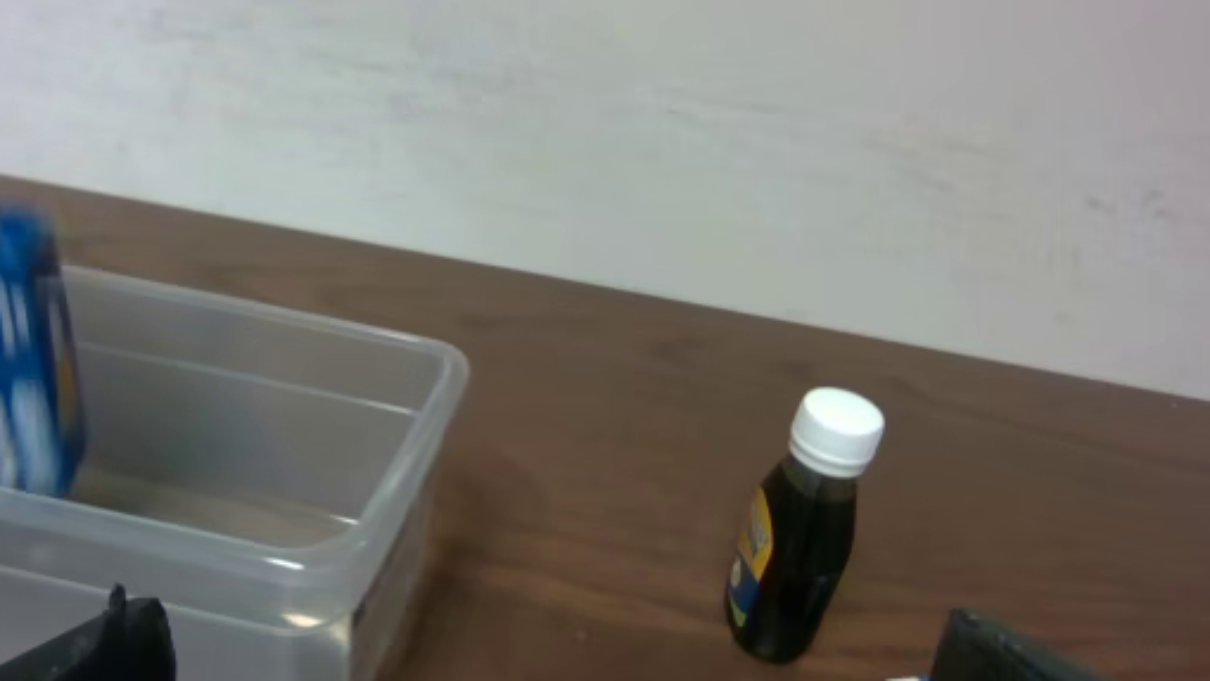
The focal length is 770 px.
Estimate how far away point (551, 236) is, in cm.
59.5
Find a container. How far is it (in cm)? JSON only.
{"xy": [243, 508], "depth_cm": 35.4}
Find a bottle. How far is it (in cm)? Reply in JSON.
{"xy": [798, 532], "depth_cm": 28.8}
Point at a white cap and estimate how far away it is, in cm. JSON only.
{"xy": [838, 423], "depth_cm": 27.1}
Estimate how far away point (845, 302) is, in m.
0.59
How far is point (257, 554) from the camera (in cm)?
20.5
